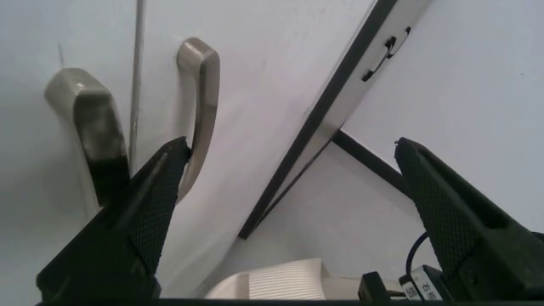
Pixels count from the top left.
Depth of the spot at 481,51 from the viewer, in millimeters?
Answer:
about 944 mm
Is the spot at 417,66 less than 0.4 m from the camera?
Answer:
no
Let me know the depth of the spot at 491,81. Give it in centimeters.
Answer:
about 96.6 cm
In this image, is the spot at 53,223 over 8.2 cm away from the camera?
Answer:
yes
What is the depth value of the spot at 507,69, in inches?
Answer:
about 36.6 in
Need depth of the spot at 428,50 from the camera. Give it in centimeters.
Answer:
about 102.0 cm
